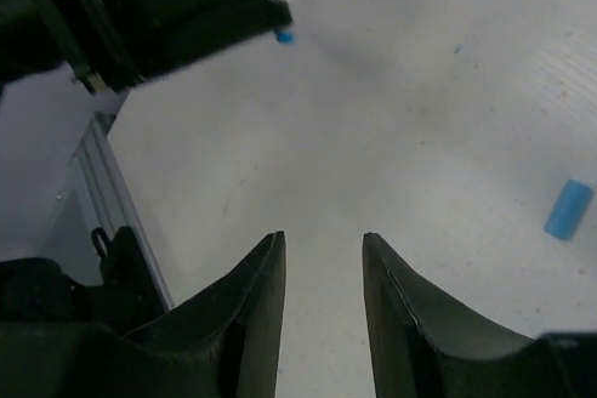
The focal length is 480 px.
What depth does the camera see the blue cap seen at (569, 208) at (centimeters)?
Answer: 24.4 cm
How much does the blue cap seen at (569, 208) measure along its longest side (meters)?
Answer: 0.030 m
